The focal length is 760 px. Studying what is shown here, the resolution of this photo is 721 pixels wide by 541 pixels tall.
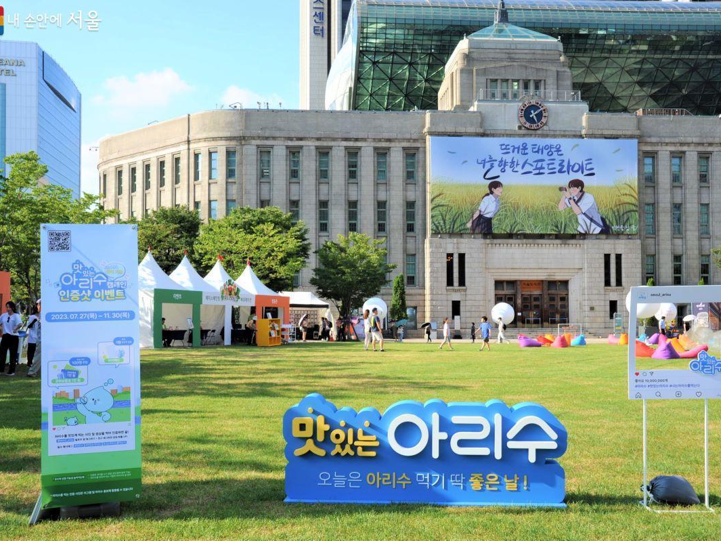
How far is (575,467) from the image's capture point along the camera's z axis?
8632mm

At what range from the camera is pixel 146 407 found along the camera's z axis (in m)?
13.4

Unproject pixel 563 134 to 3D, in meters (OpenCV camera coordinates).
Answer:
(17.02, -11.41, 63.14)

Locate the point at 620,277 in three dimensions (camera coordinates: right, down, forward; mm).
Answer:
(21915, 570, 63415)

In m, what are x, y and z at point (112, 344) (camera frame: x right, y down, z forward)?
(-2.28, 0.69, 7.02)

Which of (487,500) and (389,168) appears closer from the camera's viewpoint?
(487,500)

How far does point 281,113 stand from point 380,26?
14759 millimetres

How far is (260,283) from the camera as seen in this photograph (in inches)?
1592

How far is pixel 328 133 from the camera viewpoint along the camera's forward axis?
6513cm

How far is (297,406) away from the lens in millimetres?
7553

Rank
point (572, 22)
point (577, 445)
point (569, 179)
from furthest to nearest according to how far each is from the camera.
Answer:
point (572, 22) > point (569, 179) > point (577, 445)

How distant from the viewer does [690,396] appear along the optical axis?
286 inches

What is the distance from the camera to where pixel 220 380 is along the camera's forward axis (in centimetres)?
1890

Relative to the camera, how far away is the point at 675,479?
732 centimetres

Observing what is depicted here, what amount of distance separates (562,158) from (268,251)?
27455 millimetres

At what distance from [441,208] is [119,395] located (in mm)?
56137

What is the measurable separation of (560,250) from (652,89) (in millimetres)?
26988

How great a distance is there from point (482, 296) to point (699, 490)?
55390 mm

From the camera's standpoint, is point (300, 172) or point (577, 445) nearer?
point (577, 445)

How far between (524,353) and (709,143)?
4373 cm

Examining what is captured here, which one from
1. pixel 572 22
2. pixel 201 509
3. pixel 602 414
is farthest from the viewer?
pixel 572 22

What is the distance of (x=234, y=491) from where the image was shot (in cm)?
759

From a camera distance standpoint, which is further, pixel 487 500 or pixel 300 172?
pixel 300 172
